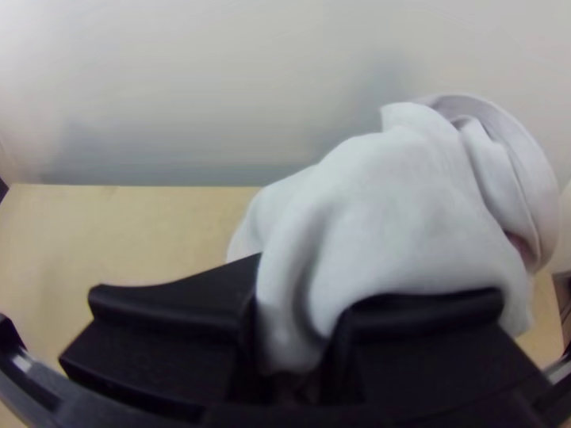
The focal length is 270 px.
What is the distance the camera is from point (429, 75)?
0.29 meters

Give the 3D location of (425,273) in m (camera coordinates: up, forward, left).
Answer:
(-0.012, 0.046, -0.026)

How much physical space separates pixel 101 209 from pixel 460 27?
1.898ft

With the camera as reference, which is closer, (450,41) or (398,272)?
(398,272)

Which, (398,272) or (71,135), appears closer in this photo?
(398,272)

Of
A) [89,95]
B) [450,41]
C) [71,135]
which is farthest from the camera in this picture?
[71,135]

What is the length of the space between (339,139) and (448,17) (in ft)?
0.80

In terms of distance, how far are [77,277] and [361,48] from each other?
490mm

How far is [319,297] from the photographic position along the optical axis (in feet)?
0.17

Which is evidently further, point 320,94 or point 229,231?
point 320,94

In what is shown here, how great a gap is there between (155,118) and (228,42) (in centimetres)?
20.7

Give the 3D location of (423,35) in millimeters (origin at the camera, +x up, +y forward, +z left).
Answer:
(215, 248, -169)

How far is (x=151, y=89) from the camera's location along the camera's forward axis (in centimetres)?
37.6

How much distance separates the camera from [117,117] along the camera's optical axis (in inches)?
17.05

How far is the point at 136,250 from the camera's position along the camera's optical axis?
30.7cm

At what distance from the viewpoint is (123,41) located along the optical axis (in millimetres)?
305

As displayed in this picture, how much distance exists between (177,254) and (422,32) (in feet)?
1.30

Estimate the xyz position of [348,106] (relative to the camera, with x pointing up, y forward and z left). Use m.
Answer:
(0.150, 0.355, -0.089)

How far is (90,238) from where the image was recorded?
33.3cm

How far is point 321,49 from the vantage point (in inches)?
11.59

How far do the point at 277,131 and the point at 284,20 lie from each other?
0.576 feet

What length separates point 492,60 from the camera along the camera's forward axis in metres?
0.24

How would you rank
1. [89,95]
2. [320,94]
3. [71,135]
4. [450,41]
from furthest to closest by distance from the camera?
[71,135]
[89,95]
[320,94]
[450,41]
